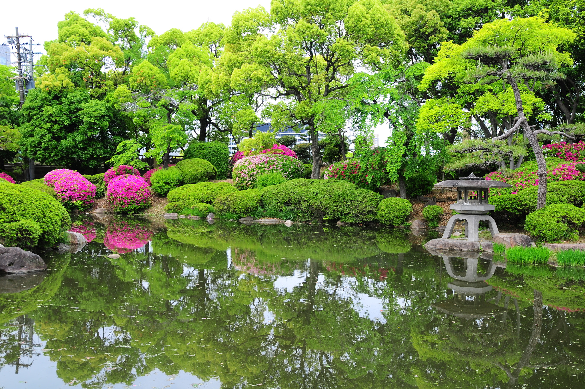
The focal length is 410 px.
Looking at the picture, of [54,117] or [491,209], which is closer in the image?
[491,209]

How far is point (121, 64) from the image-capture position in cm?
2411

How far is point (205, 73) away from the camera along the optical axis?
69.9 ft

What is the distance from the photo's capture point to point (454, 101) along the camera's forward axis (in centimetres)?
1433

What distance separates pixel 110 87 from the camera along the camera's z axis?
23.8 metres

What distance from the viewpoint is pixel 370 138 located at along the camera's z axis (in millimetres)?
15195

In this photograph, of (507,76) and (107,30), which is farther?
(107,30)

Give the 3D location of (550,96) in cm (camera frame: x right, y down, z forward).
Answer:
(1174, -444, 1859)

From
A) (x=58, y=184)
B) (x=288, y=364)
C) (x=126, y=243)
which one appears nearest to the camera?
(x=288, y=364)

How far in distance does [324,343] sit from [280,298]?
161 centimetres

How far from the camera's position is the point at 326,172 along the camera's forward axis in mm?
17672

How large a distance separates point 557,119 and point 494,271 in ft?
50.6

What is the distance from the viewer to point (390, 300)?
19.4 ft

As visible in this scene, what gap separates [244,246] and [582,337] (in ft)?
24.2

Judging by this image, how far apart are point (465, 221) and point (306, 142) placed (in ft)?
55.4

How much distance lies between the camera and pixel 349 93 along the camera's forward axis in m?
16.4

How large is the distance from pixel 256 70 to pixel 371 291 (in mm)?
12634

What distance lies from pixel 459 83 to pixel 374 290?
34.8ft

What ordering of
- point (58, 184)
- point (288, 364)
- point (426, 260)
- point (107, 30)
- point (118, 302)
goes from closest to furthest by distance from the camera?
point (288, 364) → point (118, 302) → point (426, 260) → point (58, 184) → point (107, 30)

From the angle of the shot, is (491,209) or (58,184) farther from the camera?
(58,184)

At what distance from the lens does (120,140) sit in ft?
77.1

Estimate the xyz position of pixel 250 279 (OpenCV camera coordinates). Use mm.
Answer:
(-727, 1452, 7000)

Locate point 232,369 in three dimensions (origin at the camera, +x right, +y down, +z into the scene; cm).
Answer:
(-55, 161, 377)
